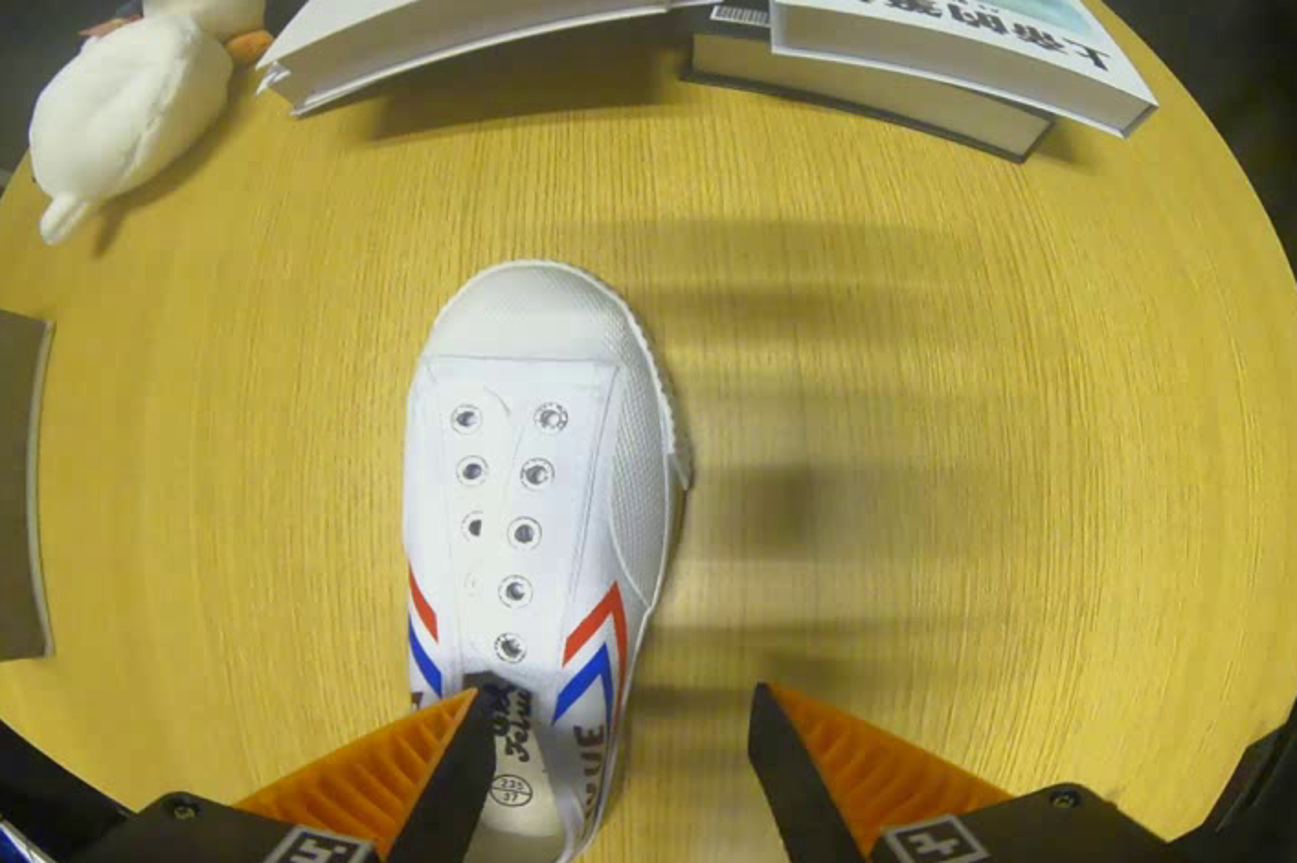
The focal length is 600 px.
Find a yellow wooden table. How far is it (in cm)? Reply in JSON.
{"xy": [989, 516], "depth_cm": 19.4}
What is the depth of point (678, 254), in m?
0.22
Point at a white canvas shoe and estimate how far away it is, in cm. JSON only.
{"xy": [535, 516], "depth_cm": 16.6}
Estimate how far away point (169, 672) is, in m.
0.24
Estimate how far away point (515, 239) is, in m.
0.23
